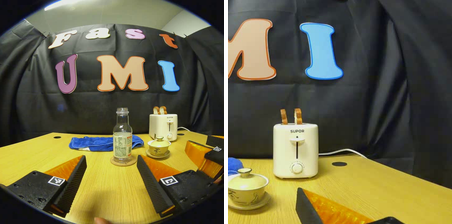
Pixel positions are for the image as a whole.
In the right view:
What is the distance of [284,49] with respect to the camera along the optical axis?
0.664 metres

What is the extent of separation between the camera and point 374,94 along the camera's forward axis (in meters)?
0.813

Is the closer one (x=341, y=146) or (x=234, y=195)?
(x=234, y=195)

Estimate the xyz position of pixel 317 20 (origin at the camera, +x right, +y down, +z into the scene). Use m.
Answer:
(-0.059, -0.515, 0.742)

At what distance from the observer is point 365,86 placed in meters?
0.793

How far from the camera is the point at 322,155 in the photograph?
75.7cm

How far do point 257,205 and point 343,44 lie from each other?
2.606ft

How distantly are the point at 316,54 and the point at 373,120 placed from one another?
0.422 metres

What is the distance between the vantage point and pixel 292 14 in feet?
2.262

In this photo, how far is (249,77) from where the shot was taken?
59.6 centimetres

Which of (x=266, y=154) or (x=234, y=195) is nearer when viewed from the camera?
(x=234, y=195)

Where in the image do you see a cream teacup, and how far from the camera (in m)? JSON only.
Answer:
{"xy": [245, 186], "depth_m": 0.237}

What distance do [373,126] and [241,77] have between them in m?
0.636

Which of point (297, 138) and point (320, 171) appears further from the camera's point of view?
point (320, 171)

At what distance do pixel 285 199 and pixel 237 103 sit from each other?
481 mm

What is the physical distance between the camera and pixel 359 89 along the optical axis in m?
0.783

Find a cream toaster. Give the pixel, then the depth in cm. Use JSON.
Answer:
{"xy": [295, 149], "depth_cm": 44.3}

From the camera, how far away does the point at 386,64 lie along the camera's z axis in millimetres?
821

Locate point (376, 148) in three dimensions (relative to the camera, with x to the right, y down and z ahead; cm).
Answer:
(19.5, 19.4, 82.3)
